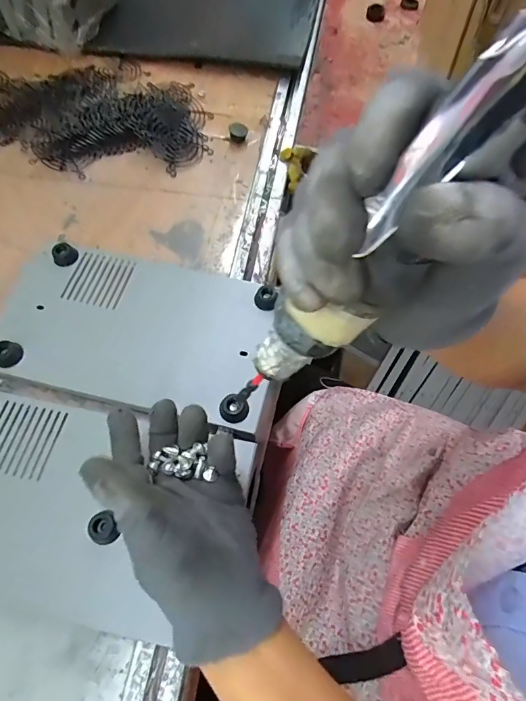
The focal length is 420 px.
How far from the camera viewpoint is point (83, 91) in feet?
1.866

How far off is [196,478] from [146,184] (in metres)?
0.377

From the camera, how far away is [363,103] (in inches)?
23.80

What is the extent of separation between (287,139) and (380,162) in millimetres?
464

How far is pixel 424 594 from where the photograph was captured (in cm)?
20.7

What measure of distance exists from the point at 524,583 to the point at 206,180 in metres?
0.495

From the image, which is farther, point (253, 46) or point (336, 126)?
point (253, 46)

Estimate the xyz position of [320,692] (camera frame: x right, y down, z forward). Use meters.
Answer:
(0.033, 0.197, 0.237)

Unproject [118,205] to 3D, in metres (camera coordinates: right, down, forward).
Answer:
(-0.168, -0.169, 0.498)

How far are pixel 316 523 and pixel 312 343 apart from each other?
0.332m

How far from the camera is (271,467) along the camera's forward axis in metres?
0.535

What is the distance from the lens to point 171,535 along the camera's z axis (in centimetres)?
24.0

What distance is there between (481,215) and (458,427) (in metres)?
0.486

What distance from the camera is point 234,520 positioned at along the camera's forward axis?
277 millimetres

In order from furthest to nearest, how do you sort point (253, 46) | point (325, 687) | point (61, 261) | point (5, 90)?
point (253, 46), point (5, 90), point (61, 261), point (325, 687)

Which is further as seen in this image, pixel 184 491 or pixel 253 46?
pixel 253 46

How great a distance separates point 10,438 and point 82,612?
15.2cm

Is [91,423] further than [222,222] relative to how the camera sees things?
No

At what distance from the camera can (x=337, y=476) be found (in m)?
0.485

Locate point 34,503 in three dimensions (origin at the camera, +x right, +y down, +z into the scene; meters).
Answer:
(-0.181, 0.121, 0.333)

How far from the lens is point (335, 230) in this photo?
0.140 metres

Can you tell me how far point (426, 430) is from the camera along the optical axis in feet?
1.745

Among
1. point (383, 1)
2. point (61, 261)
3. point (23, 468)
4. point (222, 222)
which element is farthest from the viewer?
point (383, 1)
